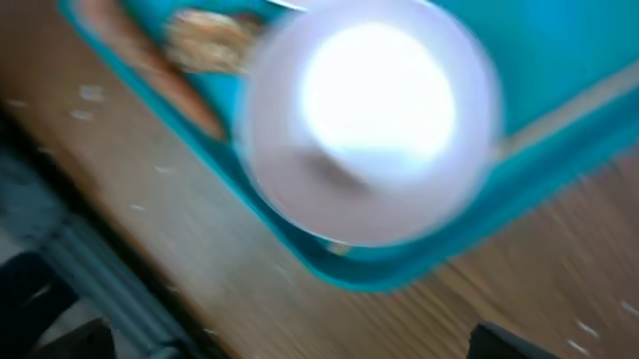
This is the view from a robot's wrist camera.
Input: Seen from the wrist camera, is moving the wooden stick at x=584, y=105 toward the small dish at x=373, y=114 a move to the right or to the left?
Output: left
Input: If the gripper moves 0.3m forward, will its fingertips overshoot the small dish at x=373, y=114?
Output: Yes
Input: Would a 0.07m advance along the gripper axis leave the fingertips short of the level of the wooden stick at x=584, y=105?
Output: Yes
